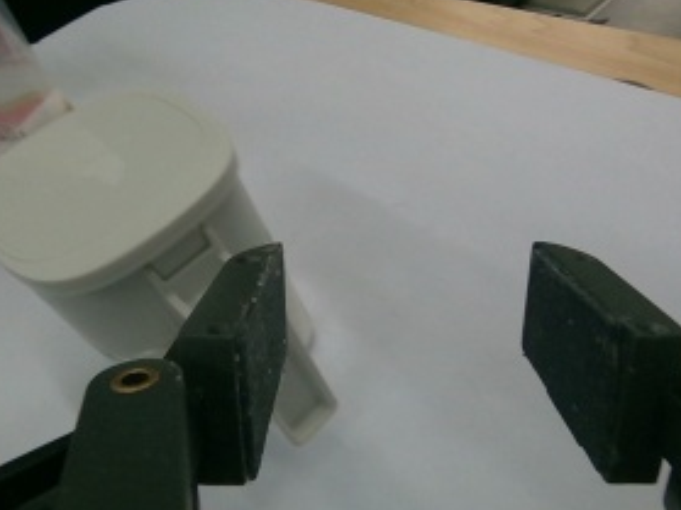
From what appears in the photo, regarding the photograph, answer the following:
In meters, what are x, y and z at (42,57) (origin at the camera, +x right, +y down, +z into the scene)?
(-0.299, -0.199, 0.547)

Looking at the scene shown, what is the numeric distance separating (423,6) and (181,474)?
19.36 inches

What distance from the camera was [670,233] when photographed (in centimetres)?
23.6

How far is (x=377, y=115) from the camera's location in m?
0.353

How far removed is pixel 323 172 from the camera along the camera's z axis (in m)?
0.326

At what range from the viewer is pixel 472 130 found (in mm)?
320

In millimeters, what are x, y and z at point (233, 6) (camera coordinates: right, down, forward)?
(-106, -247, 532)

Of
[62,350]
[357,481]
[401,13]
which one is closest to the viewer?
[357,481]

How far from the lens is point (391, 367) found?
22.6 cm

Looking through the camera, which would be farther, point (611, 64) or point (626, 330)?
point (611, 64)

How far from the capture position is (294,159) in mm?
341

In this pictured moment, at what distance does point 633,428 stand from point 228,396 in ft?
0.186

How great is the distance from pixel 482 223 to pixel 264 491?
0.161 m

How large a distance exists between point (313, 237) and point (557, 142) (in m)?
0.148

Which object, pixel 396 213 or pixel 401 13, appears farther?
pixel 401 13

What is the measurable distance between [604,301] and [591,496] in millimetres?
130

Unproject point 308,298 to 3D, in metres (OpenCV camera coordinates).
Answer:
(-0.015, 0.022, 0.262)

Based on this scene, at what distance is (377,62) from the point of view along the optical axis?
39.9cm

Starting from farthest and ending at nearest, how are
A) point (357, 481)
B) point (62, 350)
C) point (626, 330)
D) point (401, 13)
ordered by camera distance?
point (401, 13), point (62, 350), point (357, 481), point (626, 330)

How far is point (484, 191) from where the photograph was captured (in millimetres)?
283

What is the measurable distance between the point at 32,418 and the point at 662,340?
27.1cm

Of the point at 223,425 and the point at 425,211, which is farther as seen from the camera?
the point at 425,211

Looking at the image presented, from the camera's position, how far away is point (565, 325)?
0.087 meters
